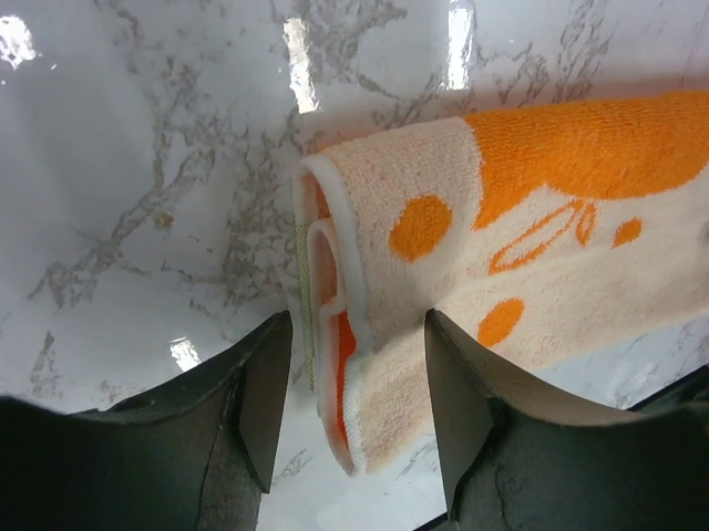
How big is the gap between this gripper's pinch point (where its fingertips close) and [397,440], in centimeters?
5.1

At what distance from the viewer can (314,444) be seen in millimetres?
202

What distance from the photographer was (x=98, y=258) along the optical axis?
0.113m

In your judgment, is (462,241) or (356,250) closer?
(356,250)

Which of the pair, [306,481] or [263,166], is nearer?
[263,166]

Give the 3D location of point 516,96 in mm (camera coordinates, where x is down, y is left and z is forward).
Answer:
(-56, -52, 143)

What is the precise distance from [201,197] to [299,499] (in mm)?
177

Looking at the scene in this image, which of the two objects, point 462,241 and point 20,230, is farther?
point 462,241

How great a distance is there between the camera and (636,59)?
15.7cm

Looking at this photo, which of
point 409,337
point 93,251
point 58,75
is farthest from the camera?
point 409,337

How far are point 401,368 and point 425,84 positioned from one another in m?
0.091

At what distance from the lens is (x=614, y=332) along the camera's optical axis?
0.228 meters

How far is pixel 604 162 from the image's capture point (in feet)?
0.469

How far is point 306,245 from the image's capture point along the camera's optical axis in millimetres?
137

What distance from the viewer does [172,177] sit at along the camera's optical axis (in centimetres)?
11.0

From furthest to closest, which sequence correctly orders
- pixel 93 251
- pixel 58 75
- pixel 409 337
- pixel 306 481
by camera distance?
pixel 306 481, pixel 409 337, pixel 93 251, pixel 58 75

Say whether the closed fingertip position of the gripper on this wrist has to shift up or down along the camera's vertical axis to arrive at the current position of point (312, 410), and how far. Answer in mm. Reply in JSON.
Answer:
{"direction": "down", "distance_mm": 44}

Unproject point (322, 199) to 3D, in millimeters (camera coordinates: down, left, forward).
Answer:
(-19, 11, 120)

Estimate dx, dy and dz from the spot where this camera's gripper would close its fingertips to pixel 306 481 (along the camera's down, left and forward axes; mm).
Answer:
(90, 26, 69)

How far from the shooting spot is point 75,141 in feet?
0.318

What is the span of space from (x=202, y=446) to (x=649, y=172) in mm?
169

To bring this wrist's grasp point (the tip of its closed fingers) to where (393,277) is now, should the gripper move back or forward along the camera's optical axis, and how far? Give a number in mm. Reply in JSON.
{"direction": "back", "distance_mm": 31}

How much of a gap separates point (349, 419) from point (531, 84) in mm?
126

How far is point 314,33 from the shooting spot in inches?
4.18

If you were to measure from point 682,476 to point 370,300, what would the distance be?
86 mm

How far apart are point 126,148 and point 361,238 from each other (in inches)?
2.35

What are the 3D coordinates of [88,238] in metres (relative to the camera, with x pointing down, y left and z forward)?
(-0.007, 0.069, 0.109)
